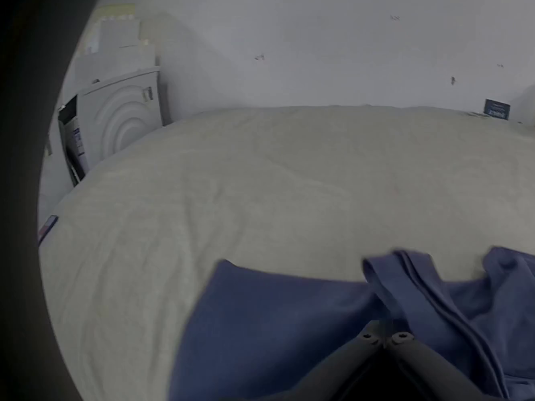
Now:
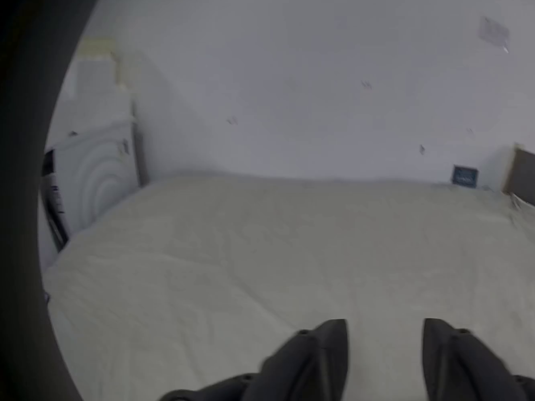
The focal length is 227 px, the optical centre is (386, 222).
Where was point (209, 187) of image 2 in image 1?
[235, 115]
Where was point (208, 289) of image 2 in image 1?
[227, 166]
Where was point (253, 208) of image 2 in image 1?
[281, 120]
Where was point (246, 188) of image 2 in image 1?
[274, 112]
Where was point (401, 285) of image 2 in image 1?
[442, 163]
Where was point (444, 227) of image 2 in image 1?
[480, 137]
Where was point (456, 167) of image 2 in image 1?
[488, 102]
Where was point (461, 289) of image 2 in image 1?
[507, 175]
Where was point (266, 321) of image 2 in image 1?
[290, 180]
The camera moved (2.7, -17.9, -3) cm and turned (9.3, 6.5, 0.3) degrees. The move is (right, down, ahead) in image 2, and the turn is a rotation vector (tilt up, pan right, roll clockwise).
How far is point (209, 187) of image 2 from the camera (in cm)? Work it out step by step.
Match in image 1: (235, 115)
Lens distortion: too large to triangulate
Depth by eye: about 76.7 cm
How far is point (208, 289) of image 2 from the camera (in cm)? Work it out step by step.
Match in image 1: (227, 166)
Lens distortion: too large to triangulate
Depth by eye: about 34.5 cm
